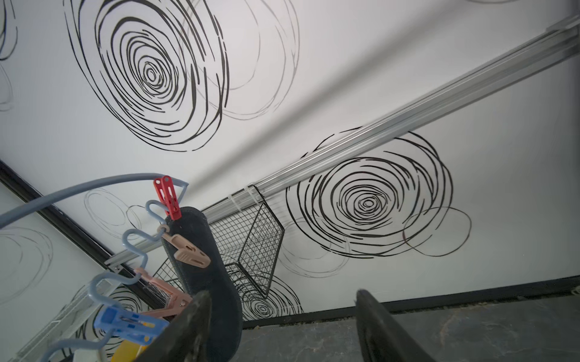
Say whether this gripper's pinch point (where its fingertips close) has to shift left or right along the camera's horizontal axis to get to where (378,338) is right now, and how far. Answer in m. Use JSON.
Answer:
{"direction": "right", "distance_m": 0.033}

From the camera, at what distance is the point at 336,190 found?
0.434 m

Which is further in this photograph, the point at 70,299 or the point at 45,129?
the point at 70,299

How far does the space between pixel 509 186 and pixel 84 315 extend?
111.0 cm

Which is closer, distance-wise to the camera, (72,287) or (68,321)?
(68,321)

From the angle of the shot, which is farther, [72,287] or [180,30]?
[72,287]

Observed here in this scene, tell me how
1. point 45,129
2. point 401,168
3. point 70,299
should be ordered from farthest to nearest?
point 70,299, point 45,129, point 401,168

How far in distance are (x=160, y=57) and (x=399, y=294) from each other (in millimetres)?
698

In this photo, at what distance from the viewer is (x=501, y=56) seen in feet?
0.856

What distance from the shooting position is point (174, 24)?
324 mm

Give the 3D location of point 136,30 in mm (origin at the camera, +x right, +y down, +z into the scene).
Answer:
(-249, -237, 341)

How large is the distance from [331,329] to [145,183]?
60.0 centimetres

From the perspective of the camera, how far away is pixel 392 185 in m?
0.402

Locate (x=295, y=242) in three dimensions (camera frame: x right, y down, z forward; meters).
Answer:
(0.031, 0.154, 0.534)

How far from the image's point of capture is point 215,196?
1.638ft

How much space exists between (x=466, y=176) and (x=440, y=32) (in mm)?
233

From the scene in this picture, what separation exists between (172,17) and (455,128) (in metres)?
0.481

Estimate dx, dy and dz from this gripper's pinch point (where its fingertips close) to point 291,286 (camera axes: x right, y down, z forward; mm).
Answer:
(20, 249, 516)

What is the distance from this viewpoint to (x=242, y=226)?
51.4cm

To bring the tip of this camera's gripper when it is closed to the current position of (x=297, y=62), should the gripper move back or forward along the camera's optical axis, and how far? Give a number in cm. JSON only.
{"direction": "forward", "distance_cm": 22.1}

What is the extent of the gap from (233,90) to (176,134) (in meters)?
0.169

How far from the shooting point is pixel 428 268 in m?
0.455

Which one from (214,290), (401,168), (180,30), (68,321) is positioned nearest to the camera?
(214,290)

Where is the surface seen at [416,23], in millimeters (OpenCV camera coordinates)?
(174, -192, 265)

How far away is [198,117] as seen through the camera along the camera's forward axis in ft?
1.312

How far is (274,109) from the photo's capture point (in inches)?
14.25

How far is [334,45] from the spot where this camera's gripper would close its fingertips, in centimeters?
31.6
